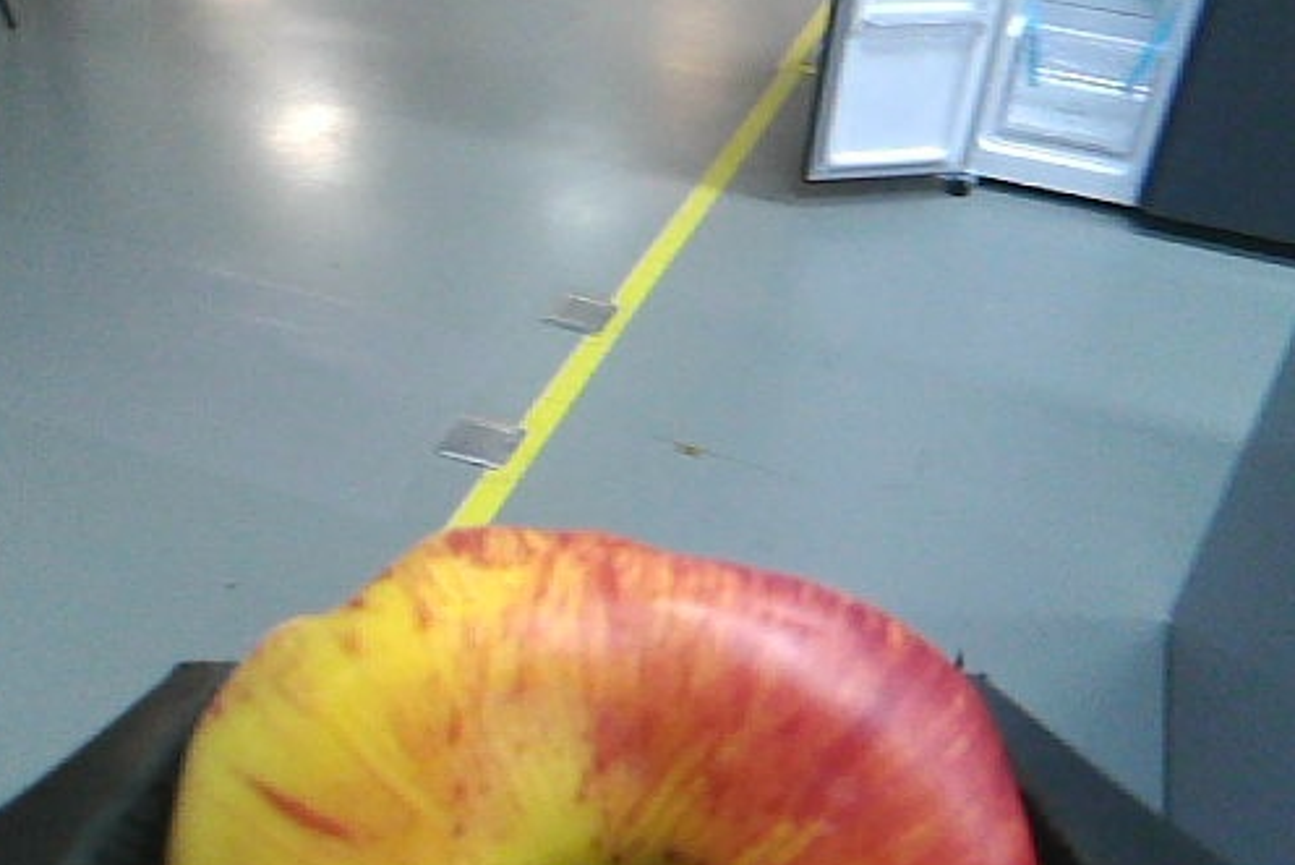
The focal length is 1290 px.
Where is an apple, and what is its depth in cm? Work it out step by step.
Location: (580, 819)
Edge pixels: (176, 817), (1024, 817)
Size in the image = 1024 - 176 = 848 px
Real size: about 5.9 cm
Distance = focal length * real size / size in the image = 1290 * 5.9 / 848 = 9.0 cm
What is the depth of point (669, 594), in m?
0.09
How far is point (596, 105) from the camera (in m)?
3.17
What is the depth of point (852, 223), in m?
2.72
